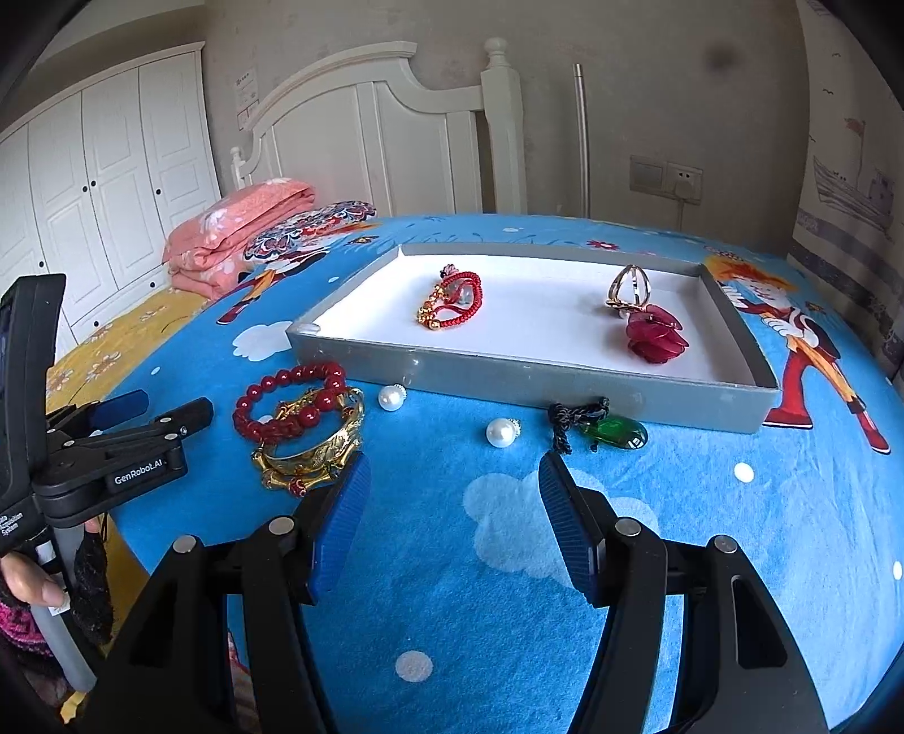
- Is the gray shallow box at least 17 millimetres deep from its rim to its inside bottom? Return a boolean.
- True
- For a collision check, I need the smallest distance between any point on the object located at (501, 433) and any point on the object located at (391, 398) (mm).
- Roughly 51 millimetres.
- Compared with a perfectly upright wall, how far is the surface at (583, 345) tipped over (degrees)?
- Roughly 88 deg.
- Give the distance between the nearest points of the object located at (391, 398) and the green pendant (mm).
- Roughly 90 millimetres.
